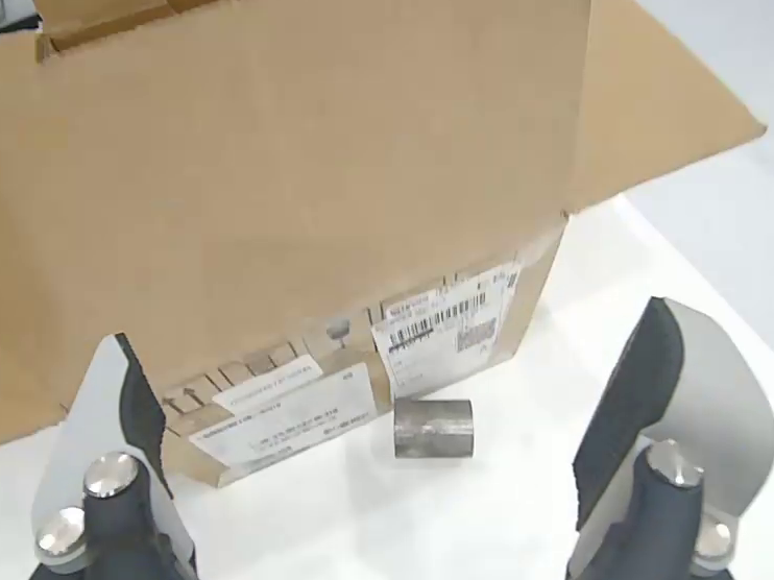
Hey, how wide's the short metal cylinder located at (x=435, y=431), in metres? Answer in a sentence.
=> A gripper closing on the short metal cylinder located at (x=435, y=431) needs an opening of about 0.049 metres.
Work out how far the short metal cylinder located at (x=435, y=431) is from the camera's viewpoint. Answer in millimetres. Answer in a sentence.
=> From where the picture was taken, the short metal cylinder located at (x=435, y=431) is about 310 millimetres away.
